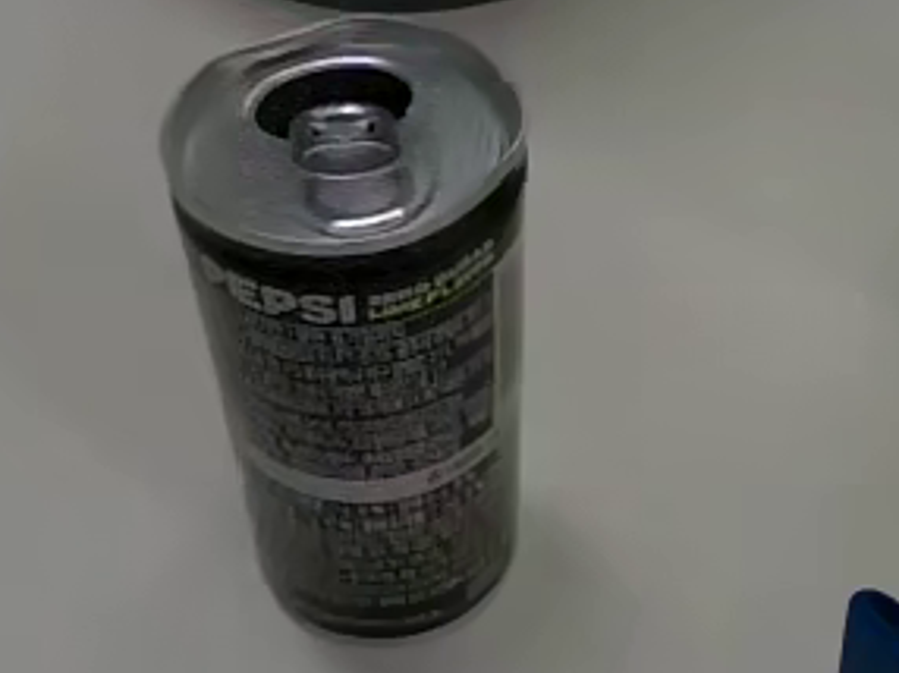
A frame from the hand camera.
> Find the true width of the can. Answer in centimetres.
4.7
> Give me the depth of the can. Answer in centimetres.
16.5
